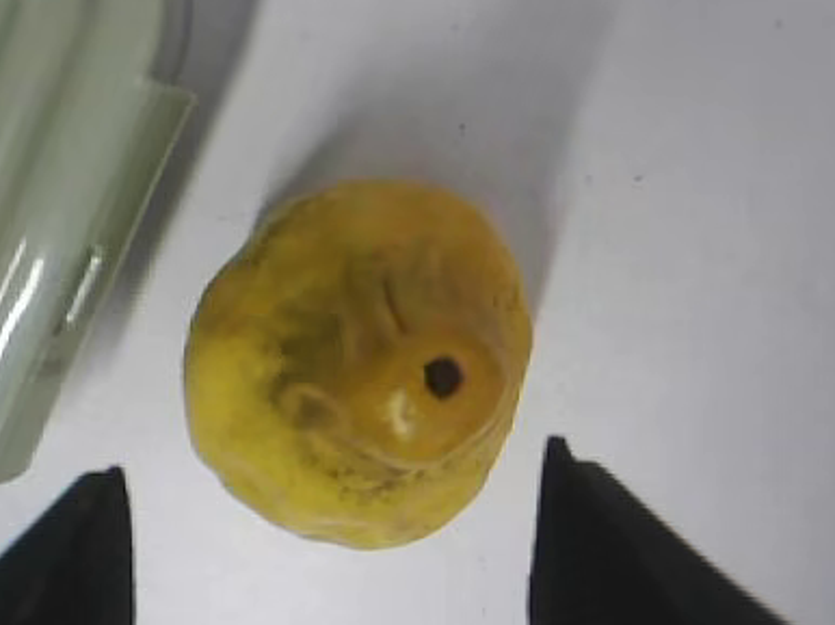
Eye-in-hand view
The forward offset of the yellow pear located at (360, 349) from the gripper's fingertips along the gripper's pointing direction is 1.9 in.
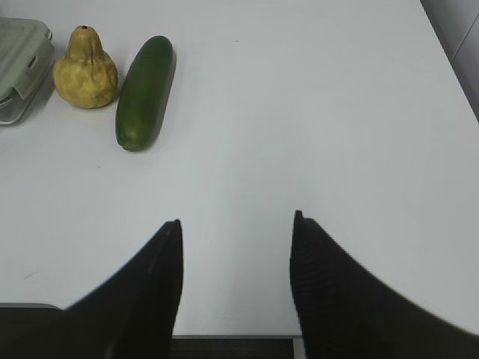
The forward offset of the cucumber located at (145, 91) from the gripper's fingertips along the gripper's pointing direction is 12.4 in.
